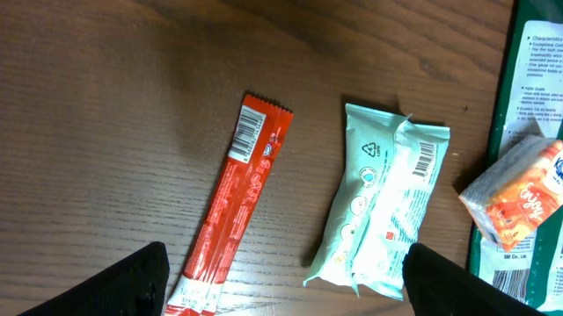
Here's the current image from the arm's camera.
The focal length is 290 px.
Input: Gripper yanks the pale green pack sideways, camera view: which way does it go, left or right?
Output: left
Input: In the image, which direction should the red stick sachet near <234, 211> be nudged to increase its distance from the pale green pack, left or right?
Output: left
